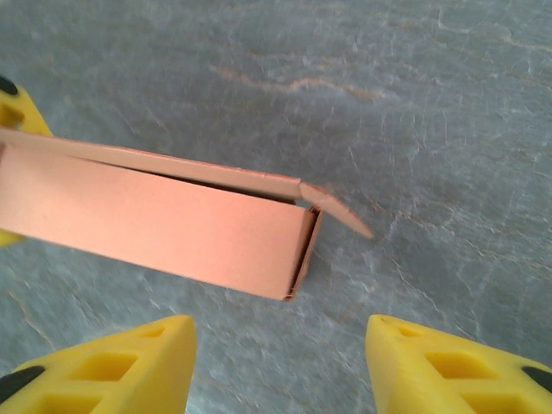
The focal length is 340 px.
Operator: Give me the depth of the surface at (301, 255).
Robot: about 13.8 cm
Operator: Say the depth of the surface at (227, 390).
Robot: about 23.2 cm
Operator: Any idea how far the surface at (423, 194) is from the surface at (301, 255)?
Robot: about 15.8 cm
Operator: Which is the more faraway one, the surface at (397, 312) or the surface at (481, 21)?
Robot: the surface at (481, 21)
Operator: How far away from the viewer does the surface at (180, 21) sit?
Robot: about 38.7 cm
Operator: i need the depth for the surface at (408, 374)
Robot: about 6.5 cm
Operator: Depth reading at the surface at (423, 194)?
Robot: about 25.7 cm
